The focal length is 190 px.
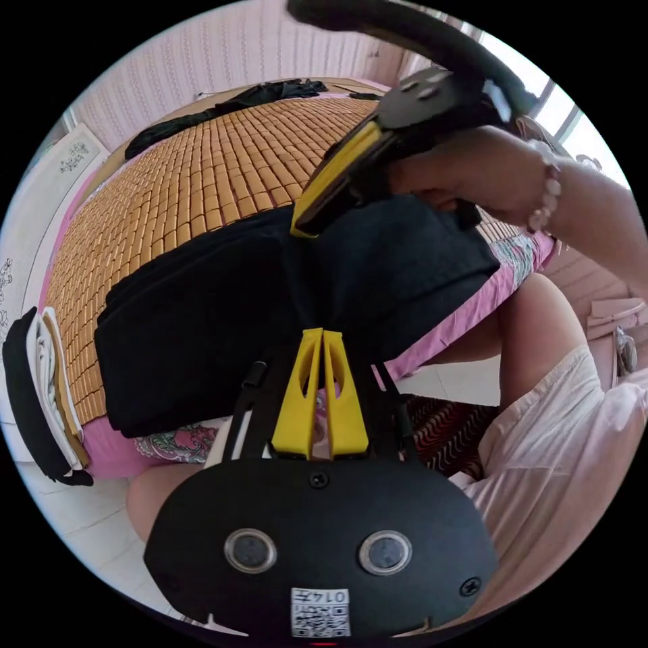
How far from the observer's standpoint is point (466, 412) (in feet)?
1.11

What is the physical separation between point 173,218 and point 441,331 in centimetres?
46.6

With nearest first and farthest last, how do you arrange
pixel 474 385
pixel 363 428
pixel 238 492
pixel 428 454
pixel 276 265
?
pixel 238 492 < pixel 363 428 < pixel 276 265 < pixel 428 454 < pixel 474 385

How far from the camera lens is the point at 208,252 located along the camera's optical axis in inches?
7.88

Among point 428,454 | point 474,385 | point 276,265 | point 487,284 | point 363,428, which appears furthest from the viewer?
point 474,385

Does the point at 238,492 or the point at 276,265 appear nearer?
the point at 238,492

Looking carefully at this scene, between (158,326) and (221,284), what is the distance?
0.09 m

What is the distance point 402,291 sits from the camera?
0.22 m

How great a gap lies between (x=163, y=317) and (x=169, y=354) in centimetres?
4.4

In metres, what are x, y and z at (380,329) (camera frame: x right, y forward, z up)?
(0.062, 0.214, 0.002)

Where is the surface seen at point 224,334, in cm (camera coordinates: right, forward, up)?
(-10.5, 17.9, -0.4)

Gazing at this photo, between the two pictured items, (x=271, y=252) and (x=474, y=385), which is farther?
(x=474, y=385)

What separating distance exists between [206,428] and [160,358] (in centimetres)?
9.5

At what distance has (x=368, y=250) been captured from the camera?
0.21 m

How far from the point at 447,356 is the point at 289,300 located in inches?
23.83

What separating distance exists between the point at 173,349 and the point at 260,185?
28.4 cm

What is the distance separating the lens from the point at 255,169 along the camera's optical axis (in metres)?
0.27

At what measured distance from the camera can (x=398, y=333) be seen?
0.22 metres

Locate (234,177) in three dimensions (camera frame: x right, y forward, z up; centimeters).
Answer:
(-17.0, 25.7, 28.3)

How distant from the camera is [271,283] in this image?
7.75 inches

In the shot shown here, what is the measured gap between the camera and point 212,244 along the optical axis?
20.3 cm

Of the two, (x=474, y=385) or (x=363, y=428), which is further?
(x=474, y=385)

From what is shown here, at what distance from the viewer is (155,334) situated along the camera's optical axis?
0.541 ft
